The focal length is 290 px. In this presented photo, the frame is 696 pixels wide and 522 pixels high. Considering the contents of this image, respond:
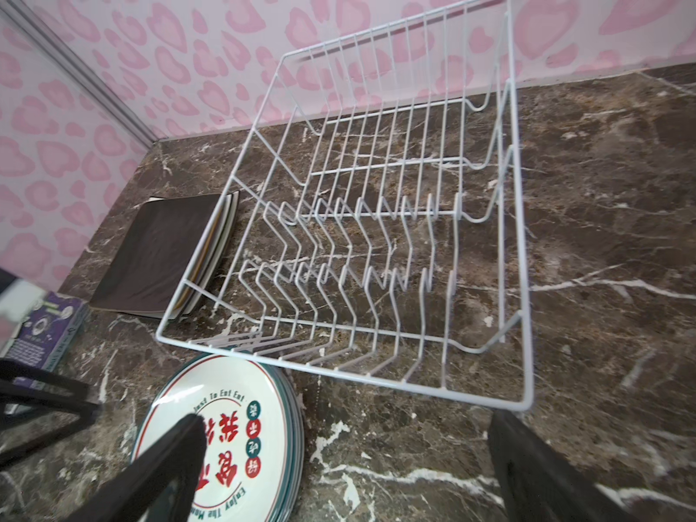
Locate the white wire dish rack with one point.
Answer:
(381,226)

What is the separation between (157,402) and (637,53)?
0.759 m

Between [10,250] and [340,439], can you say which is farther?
[10,250]

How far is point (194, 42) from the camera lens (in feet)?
1.792

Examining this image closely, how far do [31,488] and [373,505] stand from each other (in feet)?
1.609

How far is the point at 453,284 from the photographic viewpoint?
0.329 metres

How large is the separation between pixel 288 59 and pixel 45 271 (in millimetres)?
676

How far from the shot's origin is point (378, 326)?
1.126ft

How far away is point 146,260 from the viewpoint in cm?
47.7

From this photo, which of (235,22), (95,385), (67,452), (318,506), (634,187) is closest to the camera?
(318,506)

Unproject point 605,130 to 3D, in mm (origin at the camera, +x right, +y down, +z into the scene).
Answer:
(316, -150, 362)

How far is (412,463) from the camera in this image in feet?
0.898

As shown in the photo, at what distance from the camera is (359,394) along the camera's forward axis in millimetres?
318

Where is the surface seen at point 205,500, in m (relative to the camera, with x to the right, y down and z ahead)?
(-0.150, 0.235, 0.302)

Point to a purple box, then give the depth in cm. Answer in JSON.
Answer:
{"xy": [52, 329], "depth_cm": 50.8}

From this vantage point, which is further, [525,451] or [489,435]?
[489,435]

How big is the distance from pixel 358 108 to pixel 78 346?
63.5cm

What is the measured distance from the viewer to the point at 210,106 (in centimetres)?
66.2

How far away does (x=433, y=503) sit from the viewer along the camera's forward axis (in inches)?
10.06
